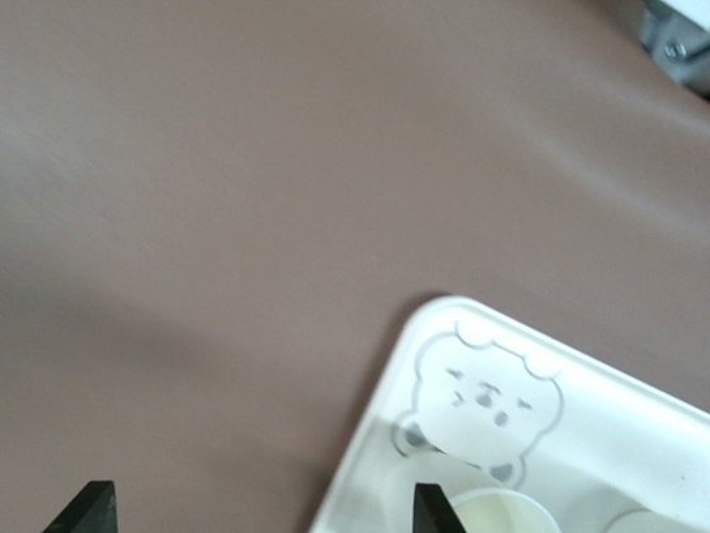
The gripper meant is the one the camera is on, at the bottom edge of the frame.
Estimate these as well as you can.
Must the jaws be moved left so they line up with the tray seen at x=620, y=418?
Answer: nope
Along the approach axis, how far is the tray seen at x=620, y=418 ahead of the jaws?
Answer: Estimated 157 millimeters.
